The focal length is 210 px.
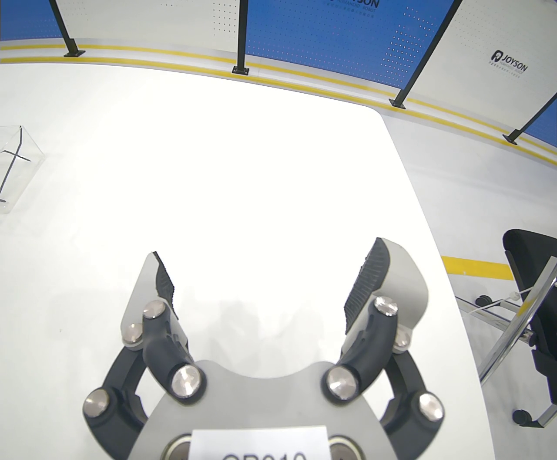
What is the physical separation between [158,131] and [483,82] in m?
2.683

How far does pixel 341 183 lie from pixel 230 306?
221mm

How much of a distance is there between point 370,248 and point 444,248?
1.239 metres

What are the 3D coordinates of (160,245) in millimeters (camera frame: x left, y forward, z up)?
(112, 210, -22)

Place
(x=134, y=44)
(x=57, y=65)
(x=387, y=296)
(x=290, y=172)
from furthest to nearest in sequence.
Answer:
(x=134, y=44) → (x=57, y=65) → (x=290, y=172) → (x=387, y=296)

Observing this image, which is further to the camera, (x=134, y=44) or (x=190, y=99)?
(x=134, y=44)

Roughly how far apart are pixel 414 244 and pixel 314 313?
0.166 m

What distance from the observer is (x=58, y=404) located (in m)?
0.132

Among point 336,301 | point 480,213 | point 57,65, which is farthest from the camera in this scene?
point 480,213

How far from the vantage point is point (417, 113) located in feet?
6.300

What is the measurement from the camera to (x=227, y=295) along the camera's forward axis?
19.4 centimetres

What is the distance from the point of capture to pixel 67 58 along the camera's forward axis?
1.419m

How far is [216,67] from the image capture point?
1.672 metres

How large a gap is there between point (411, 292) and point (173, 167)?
0.279 m

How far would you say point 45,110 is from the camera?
288 millimetres

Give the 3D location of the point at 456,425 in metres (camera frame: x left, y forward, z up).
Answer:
(-0.156, 0.161, -0.172)

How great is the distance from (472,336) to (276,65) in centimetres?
229.9

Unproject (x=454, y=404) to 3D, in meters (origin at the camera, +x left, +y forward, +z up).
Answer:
(-0.160, 0.171, -0.159)

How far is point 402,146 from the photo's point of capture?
1.634 meters

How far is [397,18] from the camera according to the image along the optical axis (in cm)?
143.1

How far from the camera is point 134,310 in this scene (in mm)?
84

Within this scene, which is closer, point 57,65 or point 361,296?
point 361,296

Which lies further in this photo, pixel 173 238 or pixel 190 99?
pixel 190 99
